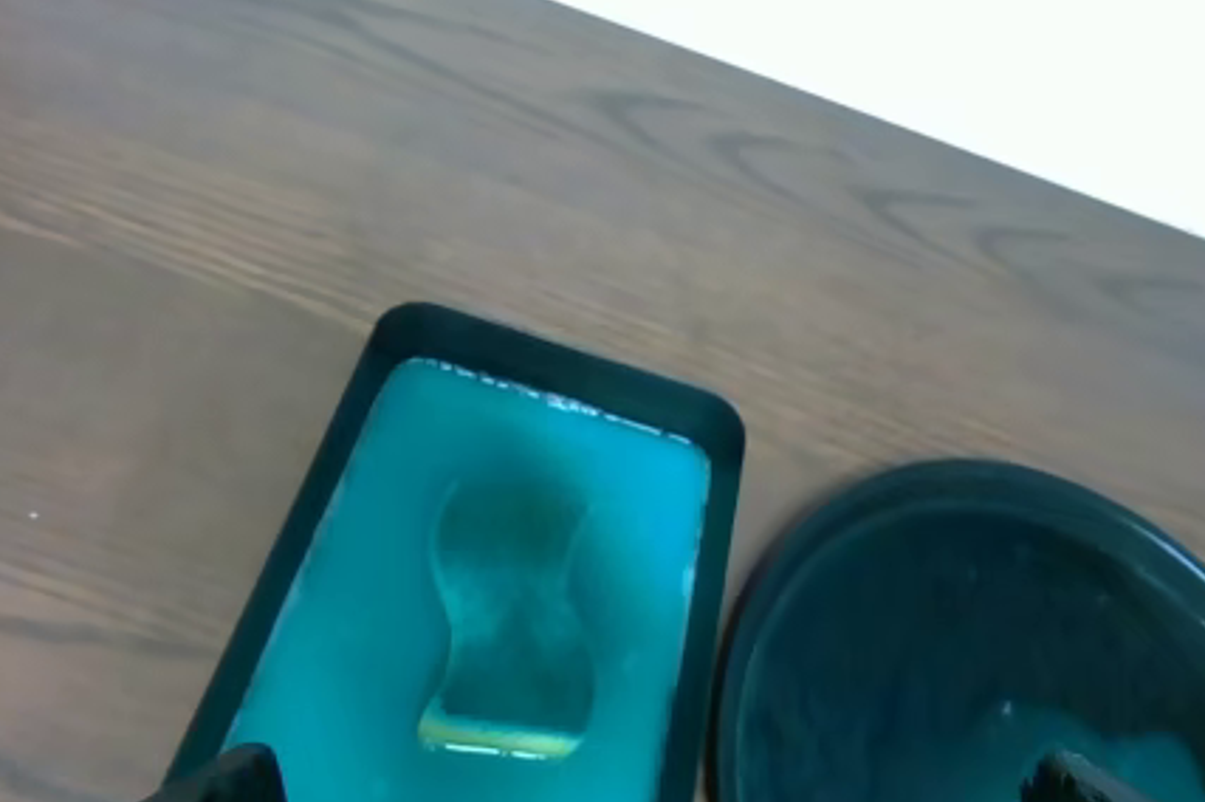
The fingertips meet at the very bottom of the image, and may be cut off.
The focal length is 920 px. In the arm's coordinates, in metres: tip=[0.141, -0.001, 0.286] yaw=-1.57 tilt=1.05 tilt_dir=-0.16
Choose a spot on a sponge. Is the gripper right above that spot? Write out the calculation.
Sponge: pixel (509, 628)
Spot straight below the gripper: below the picture
Error right in the picture ≈ 0.017 m
Error up in the picture ≈ 0.140 m
Picture right, in the arm's axes = (cos(yaw), sin(yaw)) = (cos(-1.57), sin(-1.57)) = (0.001, -1.000)
Picture up, in the arm's axes = (-sin(yaw), cos(yaw)) = (1.000, 0.001)
Move = error right × picture right + error up × picture up = 0.017 × (0.001, -1.000) + 0.140 × (1.000, 0.001) = (0.140, -0.017) m
New position = tip + move = (0.141, -0.001) + (0.140, -0.017) = (0.281, -0.018) m
Distance to move = √(0.140² + (-0.017)²) = 0.141 m
Lined up (within 0.02 m)? 0.141 ≥ 0.02, so no
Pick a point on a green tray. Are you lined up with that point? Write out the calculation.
Green tray: pixel (356, 783)
Spot straight below the gripper: below the picture
Error right in the picture ≈ -0.036 m
Error up in the picture ≈ 0.071 m
Picture right, in the arm's axes = (cos(yaw), sin(yaw)) = (cos(-1.57), sin(-1.57)) = (0.001, -1.000)
Picture up, in the arm's axes = (-sin(yaw), cos(yaw)) = (1.000, 0.001)
Move = error right × picture right + error up × picture up = -0.036 × (0.001, -1.000) + 0.071 × (1.000, 0.001) = (0.071, 0.036) m
New position = tip + move = (0.141, -0.001) + (0.071, 0.036) = (0.212, 0.035) m
Distance to move = √(0.071² + 0.036²) = 0.080 m
Lined up (within 0.02 m)? 0.080 ≥ 0.02, so no
